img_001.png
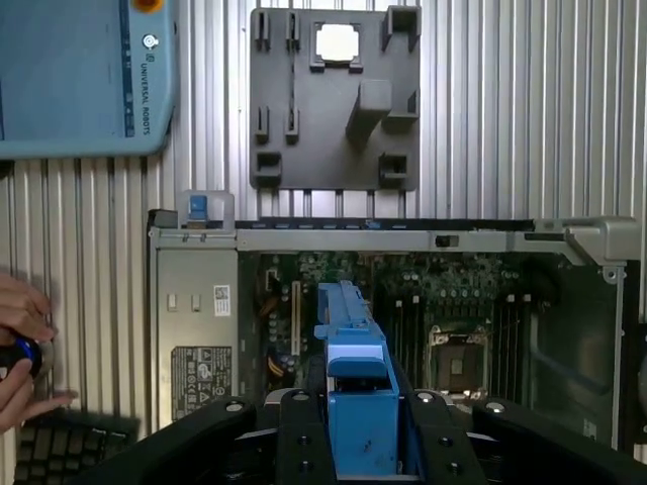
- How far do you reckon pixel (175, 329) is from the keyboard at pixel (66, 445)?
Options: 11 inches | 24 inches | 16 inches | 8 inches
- 11 inches
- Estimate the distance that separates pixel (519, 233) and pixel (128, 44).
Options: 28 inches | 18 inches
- 18 inches
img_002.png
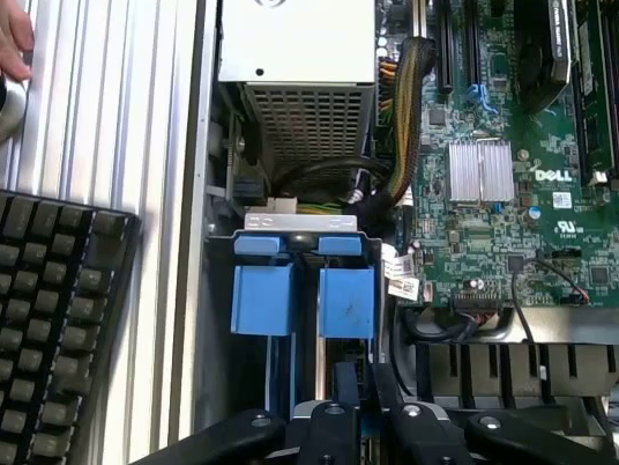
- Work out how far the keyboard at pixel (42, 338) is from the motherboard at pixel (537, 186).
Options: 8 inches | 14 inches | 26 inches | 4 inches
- 14 inches
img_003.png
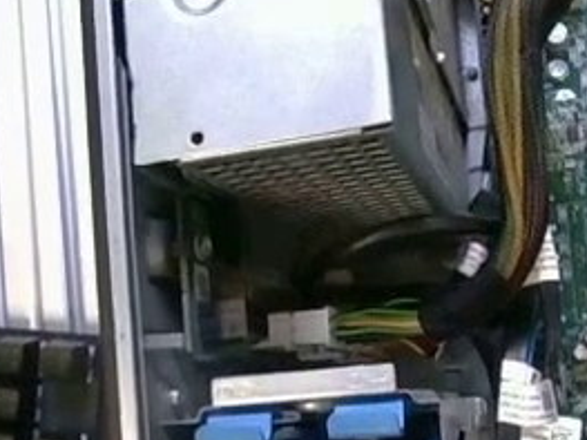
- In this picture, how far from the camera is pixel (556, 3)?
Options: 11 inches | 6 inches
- 11 inches
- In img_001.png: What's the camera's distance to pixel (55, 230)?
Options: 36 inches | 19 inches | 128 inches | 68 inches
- 19 inches
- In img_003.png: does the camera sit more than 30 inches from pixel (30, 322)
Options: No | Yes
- No
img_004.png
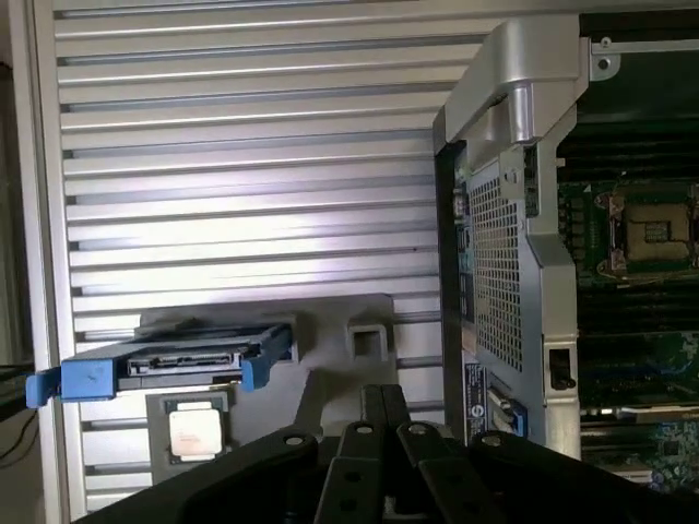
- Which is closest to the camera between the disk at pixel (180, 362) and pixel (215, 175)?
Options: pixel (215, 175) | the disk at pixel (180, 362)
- the disk at pixel (180, 362)
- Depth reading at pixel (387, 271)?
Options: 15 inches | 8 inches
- 15 inches
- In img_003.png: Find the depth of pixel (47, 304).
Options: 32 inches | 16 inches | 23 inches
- 16 inches
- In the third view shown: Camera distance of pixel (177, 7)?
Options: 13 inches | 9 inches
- 9 inches
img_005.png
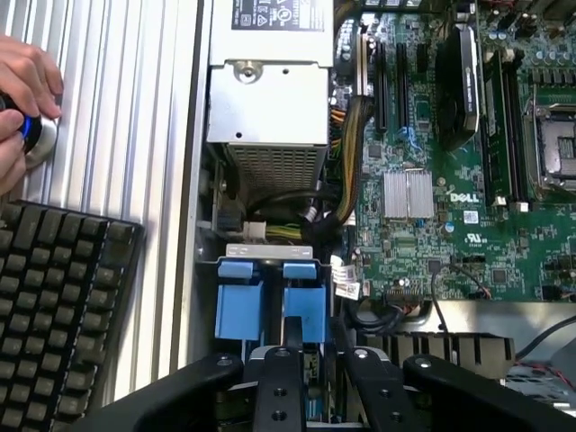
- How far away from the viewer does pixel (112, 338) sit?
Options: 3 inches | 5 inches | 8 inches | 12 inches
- 12 inches
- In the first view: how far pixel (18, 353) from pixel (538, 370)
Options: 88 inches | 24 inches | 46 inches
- 24 inches
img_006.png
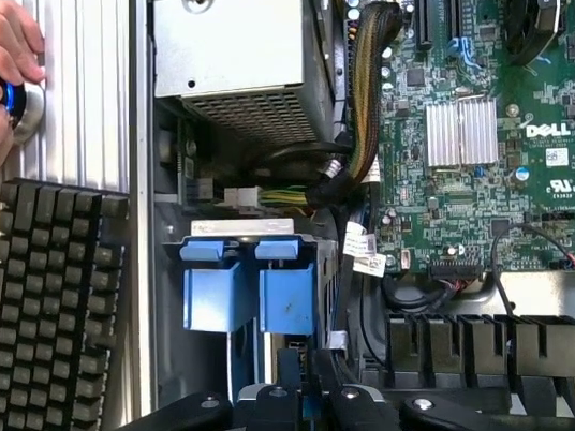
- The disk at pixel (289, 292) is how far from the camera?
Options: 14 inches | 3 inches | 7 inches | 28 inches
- 7 inches
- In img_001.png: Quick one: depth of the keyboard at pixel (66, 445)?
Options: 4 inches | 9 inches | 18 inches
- 18 inches
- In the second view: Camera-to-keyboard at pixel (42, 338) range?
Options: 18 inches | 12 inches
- 12 inches
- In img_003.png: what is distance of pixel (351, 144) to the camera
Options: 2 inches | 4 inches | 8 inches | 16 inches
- 8 inches
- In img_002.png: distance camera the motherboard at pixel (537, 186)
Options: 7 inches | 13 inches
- 13 inches
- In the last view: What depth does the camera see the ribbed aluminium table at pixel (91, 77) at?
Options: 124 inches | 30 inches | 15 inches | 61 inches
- 15 inches
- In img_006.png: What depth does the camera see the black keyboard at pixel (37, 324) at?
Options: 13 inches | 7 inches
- 13 inches
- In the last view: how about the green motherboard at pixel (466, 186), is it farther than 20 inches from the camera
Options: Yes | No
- No
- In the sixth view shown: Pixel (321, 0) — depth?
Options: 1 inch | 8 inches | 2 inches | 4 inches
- 8 inches
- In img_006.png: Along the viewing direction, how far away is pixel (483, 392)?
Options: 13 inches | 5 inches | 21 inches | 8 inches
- 8 inches
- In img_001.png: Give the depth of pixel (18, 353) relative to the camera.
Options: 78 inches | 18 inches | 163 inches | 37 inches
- 18 inches
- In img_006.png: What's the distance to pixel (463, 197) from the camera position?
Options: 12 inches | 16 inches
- 12 inches
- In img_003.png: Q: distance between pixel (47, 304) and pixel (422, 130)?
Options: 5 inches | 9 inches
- 9 inches
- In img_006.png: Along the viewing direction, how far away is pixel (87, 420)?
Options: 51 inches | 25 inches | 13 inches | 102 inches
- 13 inches
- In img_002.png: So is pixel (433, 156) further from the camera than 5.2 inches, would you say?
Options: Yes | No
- Yes
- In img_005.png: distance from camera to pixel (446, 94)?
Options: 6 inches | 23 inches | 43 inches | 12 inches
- 12 inches
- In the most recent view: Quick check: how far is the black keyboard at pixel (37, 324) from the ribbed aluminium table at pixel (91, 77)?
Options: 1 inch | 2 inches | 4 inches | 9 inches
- 9 inches
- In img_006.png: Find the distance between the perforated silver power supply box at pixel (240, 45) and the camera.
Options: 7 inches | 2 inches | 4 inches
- 7 inches
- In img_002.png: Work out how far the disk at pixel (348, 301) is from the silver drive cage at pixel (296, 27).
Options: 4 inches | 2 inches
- 4 inches
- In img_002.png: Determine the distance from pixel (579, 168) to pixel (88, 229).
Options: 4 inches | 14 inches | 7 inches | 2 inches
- 14 inches
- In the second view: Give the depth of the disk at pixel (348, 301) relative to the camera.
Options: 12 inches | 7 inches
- 7 inches
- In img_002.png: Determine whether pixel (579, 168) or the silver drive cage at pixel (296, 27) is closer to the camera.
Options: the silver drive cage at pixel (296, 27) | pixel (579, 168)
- the silver drive cage at pixel (296, 27)
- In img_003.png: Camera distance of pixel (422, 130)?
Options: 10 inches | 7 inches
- 10 inches
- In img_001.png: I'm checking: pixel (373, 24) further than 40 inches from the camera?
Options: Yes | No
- No
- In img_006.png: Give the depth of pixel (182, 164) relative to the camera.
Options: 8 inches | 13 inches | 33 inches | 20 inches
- 8 inches
